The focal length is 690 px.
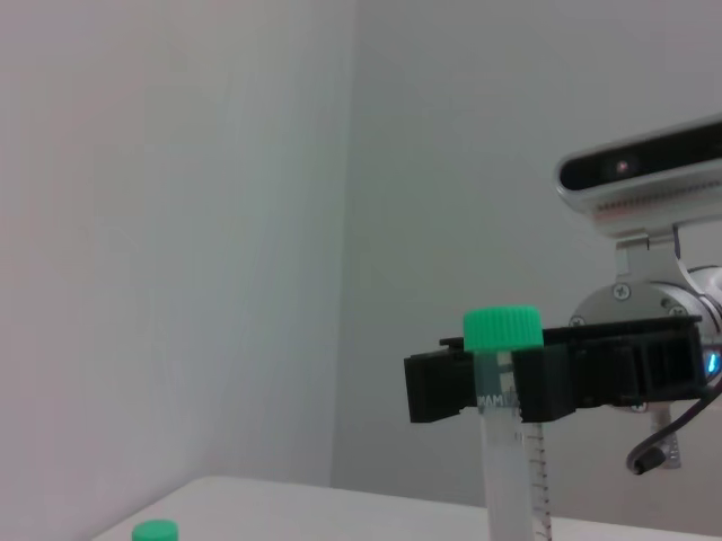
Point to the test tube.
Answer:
[504,475]

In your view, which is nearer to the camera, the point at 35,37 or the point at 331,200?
the point at 35,37

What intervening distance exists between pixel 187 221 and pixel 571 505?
23.87 inches

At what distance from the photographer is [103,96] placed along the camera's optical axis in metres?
0.612

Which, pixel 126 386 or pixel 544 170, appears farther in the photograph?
pixel 544 170

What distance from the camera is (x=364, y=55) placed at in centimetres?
108.5

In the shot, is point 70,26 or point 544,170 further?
point 544,170

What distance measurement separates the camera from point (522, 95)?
3.210 feet

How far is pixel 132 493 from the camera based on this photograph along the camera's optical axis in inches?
25.72

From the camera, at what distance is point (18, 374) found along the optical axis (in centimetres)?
53.5

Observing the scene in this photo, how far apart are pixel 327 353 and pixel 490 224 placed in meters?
0.310

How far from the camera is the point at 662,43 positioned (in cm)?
90.9

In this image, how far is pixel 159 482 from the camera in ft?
2.263

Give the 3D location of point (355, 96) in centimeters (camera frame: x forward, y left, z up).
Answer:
(108.7, -0.4, 28.0)

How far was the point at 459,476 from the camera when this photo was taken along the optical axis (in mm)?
978

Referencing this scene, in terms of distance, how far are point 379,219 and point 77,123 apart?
21.48 inches

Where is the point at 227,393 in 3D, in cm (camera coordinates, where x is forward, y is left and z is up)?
(79.8, 14.6, -14.0)

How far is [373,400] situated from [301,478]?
15.7cm
